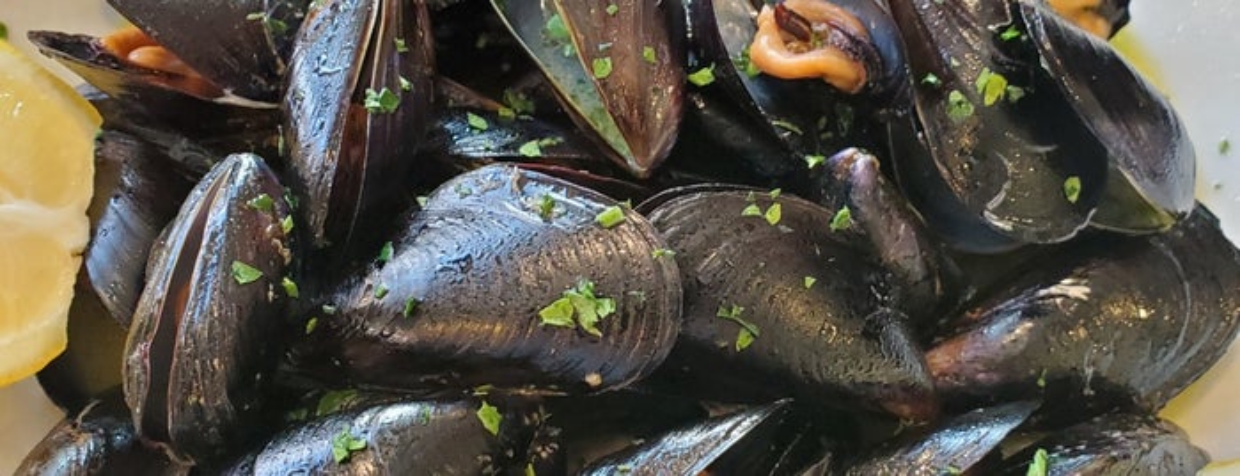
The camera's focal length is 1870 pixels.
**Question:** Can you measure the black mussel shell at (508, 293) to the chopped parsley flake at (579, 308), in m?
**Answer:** 0.012 m

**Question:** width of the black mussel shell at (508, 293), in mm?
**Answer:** 37 mm

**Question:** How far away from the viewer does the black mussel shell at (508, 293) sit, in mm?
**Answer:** 313 mm

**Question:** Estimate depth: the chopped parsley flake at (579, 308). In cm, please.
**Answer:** 31.3 cm

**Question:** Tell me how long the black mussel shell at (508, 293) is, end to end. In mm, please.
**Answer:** 62 mm

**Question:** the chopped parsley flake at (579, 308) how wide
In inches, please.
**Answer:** 0.3 in

